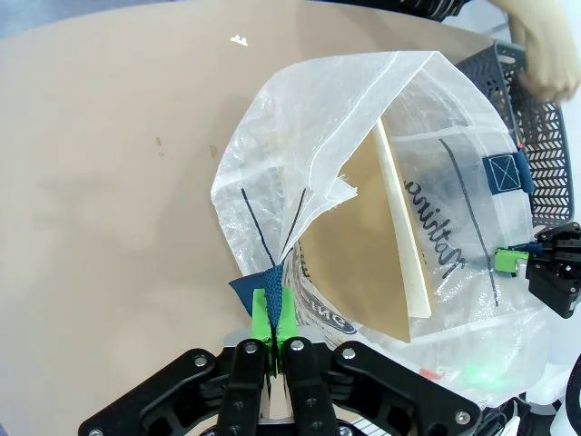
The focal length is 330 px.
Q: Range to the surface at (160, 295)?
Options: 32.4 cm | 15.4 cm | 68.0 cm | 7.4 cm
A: 32.4 cm
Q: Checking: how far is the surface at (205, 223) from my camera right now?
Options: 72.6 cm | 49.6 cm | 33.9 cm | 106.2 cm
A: 33.9 cm
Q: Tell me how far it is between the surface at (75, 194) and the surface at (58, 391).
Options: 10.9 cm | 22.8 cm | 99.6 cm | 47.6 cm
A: 22.8 cm
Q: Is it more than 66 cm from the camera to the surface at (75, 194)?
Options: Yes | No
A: No
